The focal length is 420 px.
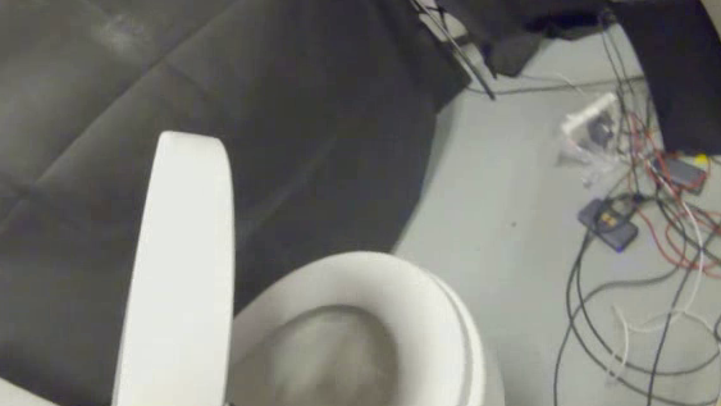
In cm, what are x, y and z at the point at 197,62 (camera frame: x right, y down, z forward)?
(-25.5, -28.7, 64.7)

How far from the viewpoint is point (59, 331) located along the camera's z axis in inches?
20.74

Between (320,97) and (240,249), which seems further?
(320,97)

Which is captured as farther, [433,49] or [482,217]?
[433,49]

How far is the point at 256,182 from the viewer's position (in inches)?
28.77

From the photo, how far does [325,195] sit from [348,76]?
29.4 cm

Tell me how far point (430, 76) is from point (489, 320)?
0.727m

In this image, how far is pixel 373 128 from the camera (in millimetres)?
901

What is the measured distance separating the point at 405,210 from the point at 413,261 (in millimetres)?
138

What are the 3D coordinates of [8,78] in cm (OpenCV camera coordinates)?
(-50.7, -25.6, 45.5)

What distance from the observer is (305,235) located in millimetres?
806

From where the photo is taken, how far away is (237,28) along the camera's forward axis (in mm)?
689

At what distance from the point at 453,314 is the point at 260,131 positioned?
55.3cm

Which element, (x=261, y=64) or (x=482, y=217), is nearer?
(x=261, y=64)

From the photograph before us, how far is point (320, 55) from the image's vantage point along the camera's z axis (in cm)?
80.3

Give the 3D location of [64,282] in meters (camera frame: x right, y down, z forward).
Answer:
(-0.464, 0.136, 0.534)

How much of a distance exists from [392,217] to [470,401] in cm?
71.5

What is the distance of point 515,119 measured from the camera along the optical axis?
3.475 feet

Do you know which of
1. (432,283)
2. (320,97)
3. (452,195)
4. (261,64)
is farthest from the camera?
(452,195)

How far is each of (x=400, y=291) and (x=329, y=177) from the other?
1.722 ft

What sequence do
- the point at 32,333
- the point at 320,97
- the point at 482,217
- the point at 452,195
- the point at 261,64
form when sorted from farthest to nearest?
the point at 452,195
the point at 482,217
the point at 320,97
the point at 261,64
the point at 32,333

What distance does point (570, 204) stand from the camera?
2.549ft

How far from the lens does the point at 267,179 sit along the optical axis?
0.743m
